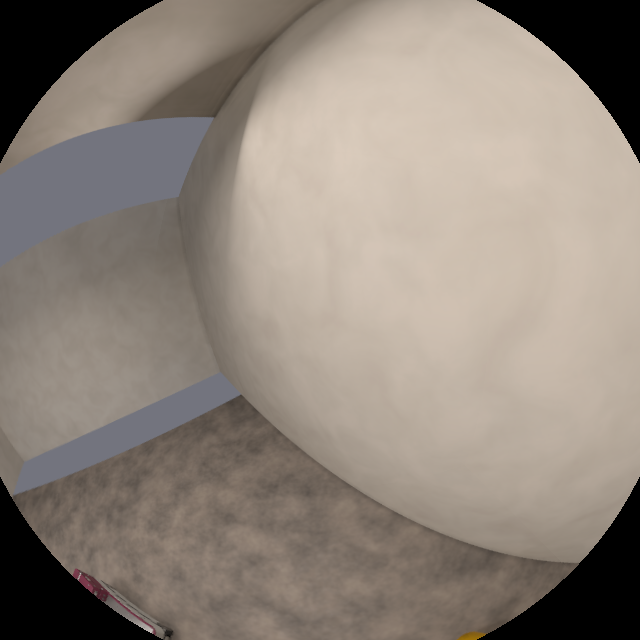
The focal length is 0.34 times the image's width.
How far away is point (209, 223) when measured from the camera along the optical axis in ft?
5.534

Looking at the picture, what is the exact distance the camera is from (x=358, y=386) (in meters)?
0.928

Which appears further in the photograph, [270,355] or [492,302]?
[270,355]

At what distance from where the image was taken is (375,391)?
85.8cm

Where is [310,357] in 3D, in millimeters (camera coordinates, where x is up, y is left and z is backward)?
(-200, 51, -1134)

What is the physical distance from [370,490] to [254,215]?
6.578 ft

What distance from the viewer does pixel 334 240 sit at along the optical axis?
75.2cm

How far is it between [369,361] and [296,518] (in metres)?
1.453

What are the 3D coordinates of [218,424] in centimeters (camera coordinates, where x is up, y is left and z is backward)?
(-132.3, 128.5, -228.7)

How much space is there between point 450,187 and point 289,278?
0.806m

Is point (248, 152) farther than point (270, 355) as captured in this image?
No

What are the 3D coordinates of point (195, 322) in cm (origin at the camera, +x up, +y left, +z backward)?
(-4.2, 209.7, -320.0)

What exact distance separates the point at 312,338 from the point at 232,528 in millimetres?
1700

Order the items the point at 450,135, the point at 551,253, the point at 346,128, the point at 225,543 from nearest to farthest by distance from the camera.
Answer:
the point at 551,253, the point at 450,135, the point at 346,128, the point at 225,543

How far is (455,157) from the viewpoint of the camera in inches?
13.96

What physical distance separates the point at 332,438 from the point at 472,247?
134.7cm

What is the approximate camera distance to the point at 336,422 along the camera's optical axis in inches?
46.47

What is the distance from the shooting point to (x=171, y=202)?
8.314 feet

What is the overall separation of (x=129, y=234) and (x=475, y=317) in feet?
12.996

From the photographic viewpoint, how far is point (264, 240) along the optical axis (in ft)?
3.574

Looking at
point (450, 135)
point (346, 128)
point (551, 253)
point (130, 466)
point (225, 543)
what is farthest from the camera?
point (130, 466)

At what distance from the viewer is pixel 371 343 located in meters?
0.792

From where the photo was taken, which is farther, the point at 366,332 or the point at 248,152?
the point at 248,152
